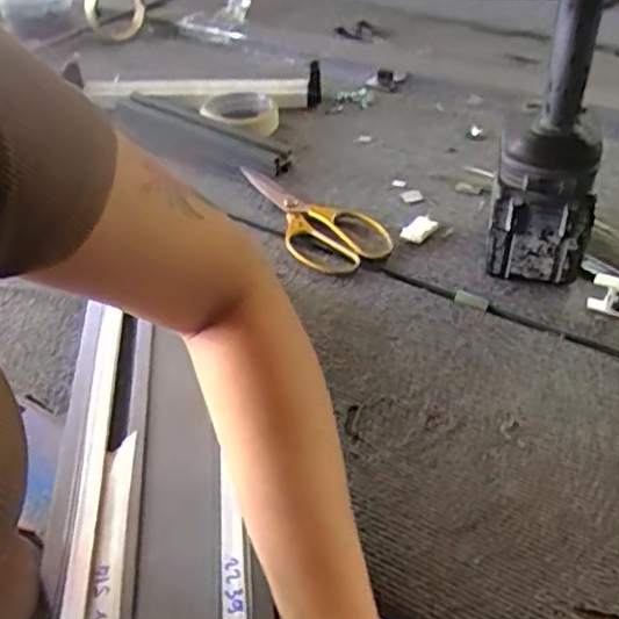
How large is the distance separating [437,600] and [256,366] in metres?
0.164

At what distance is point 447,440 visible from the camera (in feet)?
1.539

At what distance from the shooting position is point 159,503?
0.407 m

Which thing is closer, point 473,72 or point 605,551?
point 605,551

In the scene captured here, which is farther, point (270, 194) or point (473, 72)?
point (473, 72)

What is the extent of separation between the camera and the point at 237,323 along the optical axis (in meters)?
0.380

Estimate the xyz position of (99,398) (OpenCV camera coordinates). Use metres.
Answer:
(-0.139, 0.059, 0.463)

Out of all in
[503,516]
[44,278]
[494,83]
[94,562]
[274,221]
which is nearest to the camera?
[44,278]

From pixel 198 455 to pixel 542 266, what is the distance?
0.327 metres

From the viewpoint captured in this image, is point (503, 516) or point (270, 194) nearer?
point (503, 516)

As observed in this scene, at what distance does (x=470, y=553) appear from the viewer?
0.405 metres

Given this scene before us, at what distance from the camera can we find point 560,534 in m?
0.416

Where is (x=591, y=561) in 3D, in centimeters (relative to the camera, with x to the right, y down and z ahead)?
(16.4, 14.6, 40.3)

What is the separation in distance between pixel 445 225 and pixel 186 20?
0.700 metres

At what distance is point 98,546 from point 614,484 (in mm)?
316

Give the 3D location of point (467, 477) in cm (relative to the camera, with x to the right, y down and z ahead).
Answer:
(10.2, 10.8, 44.8)

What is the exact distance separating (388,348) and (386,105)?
0.477 metres

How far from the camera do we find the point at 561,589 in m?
0.389

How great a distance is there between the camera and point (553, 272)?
58.1cm

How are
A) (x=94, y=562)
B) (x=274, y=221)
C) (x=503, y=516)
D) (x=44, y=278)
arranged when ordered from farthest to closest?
(x=274, y=221)
(x=503, y=516)
(x=94, y=562)
(x=44, y=278)

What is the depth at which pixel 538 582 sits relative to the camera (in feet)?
1.286

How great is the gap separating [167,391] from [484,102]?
25.73 inches

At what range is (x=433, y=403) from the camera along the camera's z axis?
1.614ft
